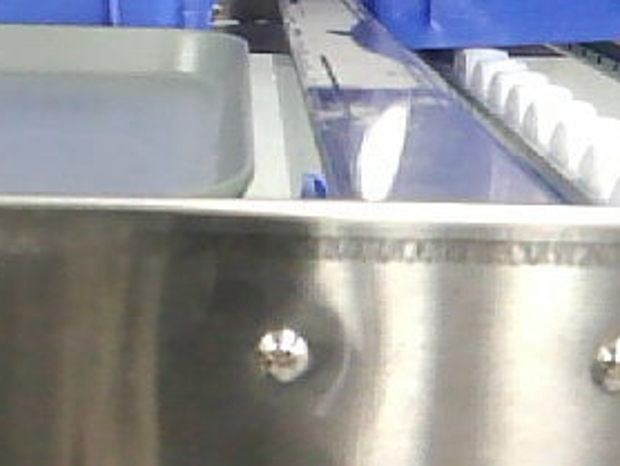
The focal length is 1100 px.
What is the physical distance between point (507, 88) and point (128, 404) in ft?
1.08

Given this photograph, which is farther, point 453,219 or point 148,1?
point 148,1

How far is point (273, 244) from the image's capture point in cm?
18.9

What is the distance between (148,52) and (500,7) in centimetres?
24.2

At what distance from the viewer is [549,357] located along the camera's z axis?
197 millimetres

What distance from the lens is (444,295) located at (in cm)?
19.3

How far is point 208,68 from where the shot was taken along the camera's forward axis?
0.41 metres

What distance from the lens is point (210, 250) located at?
0.19 meters

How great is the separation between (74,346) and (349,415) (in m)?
0.05

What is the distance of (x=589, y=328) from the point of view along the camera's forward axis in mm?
195

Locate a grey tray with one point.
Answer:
[25, 117]

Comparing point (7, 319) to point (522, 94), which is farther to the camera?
point (522, 94)

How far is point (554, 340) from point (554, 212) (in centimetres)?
2.3

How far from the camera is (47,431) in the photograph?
19.6 cm

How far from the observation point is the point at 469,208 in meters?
0.19

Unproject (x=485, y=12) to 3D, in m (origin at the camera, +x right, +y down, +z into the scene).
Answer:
(0.091, -0.116, 0.594)

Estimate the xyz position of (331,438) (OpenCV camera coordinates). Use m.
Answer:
(0.004, 0.037, 0.198)
